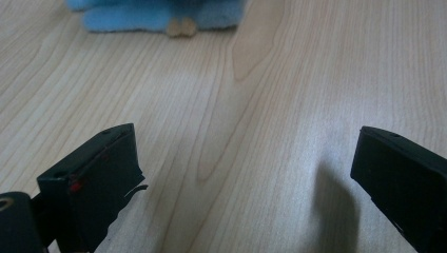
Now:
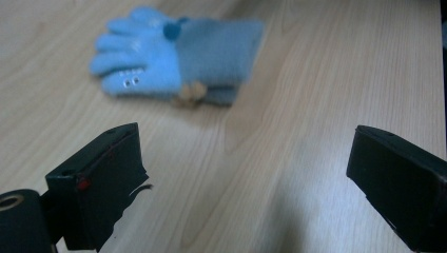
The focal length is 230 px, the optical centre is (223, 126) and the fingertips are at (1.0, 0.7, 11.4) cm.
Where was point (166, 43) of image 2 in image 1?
out of view
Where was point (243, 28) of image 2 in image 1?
out of view
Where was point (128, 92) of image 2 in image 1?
[112, 29]
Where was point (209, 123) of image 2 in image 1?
[212, 54]
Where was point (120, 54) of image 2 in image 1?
out of view
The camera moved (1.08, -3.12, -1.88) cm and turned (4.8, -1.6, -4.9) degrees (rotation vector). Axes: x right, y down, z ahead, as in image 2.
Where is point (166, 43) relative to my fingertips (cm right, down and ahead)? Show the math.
In image 1: out of view, so can't triangulate
Depth by eye ≈ 16.7 cm
Right of the camera = (x - centre x) · depth / focal length = (166 - 223) · 16.7 / 230 = -4.1 cm
Down from the camera = (y - centre y) · depth / focal length = (43 - 126) · 16.7 / 230 = -6.0 cm
Offset = (right, down, depth) - fingertips = (-4.1, -6.0, 16.7) - (1.0, 0.7, 11.4) = (-5.1, -6.7, 5.3) cm
Is that point where the fingertips would close? no
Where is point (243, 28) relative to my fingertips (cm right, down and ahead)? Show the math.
In image 1: out of view, so can't triangulate
Depth by eye ≈ 15.4 cm
Right of the camera = (x - centre x) · depth / focal length = (243 - 223) · 15.4 / 230 = 1.3 cm
Down from the camera = (y - centre y) · depth / focal length = (28 - 126) · 15.4 / 230 = -6.6 cm
Offset = (right, down, depth) - fingertips = (1.3, -6.6, 15.4) - (1.0, 0.7, 11.4) = (0.3, -7.3, 4.0) cm
Is that point where the fingertips would close? no
